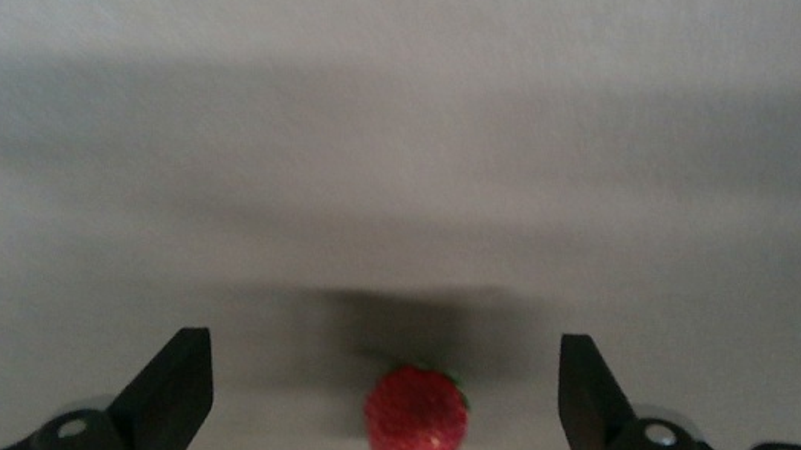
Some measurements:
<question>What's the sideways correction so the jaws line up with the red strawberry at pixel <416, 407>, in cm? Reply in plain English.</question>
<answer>Approximately 0.8 cm right.</answer>
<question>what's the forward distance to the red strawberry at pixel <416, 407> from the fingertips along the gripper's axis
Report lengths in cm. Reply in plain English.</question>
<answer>Estimated 0.9 cm.</answer>
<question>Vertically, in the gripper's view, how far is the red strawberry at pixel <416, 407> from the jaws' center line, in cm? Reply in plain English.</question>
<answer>1.7 cm down in the tool frame.</answer>
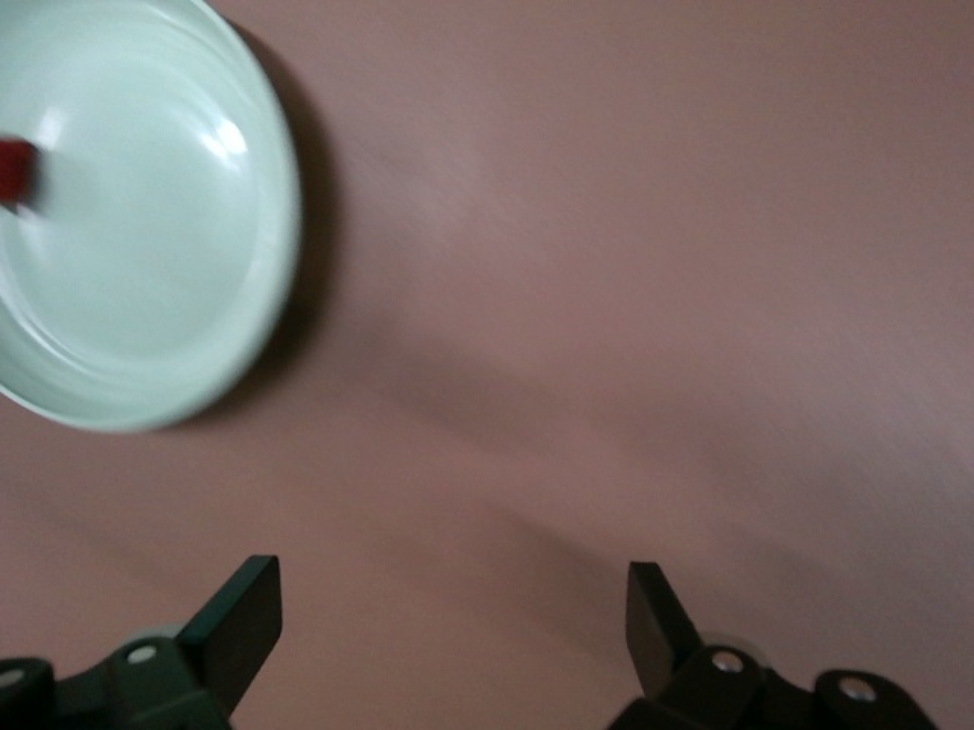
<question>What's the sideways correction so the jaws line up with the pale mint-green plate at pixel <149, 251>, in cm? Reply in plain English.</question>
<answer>Approximately 14.8 cm left.</answer>
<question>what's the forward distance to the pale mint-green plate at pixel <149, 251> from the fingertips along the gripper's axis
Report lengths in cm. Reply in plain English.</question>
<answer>Estimated 11.6 cm.</answer>
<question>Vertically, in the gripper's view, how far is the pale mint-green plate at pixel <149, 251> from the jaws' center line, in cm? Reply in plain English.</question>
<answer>10.8 cm up in the tool frame.</answer>
